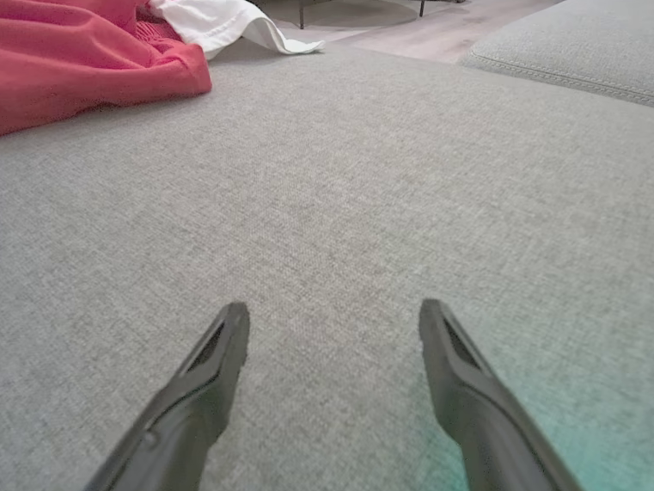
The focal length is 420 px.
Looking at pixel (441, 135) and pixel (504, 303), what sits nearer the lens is pixel (504, 303).
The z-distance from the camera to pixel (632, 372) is 107 millimetres.
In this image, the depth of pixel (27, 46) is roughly 217 millimetres.
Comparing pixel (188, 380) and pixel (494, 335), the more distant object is pixel (494, 335).
